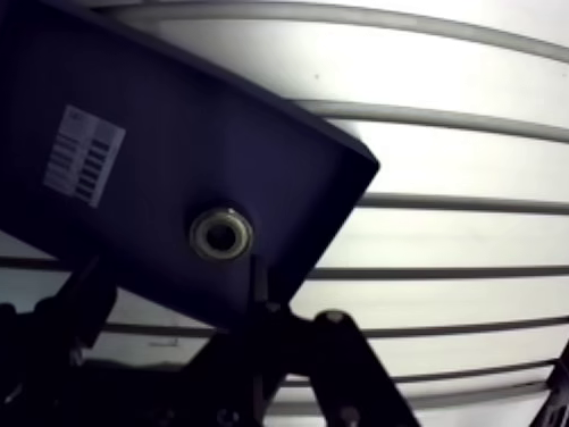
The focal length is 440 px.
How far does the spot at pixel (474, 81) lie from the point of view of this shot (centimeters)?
21.5 cm.

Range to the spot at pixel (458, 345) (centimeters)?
30.1 cm.

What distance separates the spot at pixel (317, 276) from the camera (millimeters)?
268 mm.

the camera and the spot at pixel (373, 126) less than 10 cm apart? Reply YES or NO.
NO.

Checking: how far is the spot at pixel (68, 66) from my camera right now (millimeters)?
194 mm.

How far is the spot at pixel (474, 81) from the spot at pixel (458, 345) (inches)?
7.6 in.

